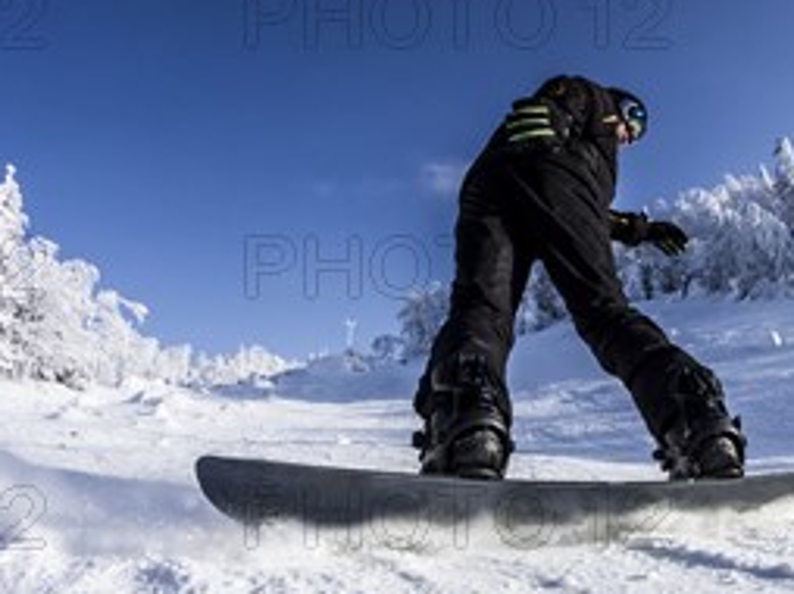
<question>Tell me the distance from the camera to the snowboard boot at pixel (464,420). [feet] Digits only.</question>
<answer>8.4</answer>
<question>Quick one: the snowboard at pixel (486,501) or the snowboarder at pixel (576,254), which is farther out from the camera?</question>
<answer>snowboarder</answer>
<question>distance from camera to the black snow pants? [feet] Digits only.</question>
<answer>9.6</answer>
